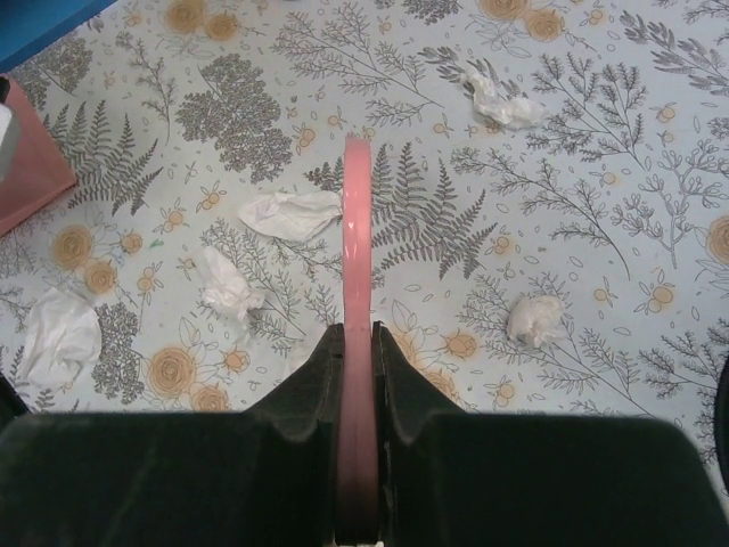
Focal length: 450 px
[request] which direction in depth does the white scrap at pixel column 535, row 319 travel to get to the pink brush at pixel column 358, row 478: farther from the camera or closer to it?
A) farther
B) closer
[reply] B) closer
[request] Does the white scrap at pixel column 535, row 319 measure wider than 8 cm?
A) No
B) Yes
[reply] A) No
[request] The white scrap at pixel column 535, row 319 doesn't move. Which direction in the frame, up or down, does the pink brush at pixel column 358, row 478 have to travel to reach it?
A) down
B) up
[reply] B) up
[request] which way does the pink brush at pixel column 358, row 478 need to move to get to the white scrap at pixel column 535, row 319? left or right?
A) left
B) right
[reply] B) right
